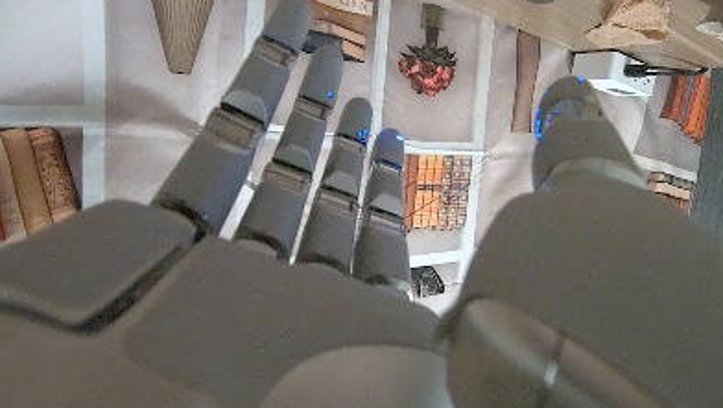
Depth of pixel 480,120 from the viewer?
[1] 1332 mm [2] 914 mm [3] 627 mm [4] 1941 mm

[3]

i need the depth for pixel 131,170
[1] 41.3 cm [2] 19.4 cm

[1]

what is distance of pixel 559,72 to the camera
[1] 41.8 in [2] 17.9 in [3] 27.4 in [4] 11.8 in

[3]

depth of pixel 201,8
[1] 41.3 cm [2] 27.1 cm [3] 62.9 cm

[1]

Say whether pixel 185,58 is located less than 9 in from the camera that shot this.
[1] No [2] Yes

[1]

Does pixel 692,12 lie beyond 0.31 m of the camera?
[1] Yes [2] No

[1]

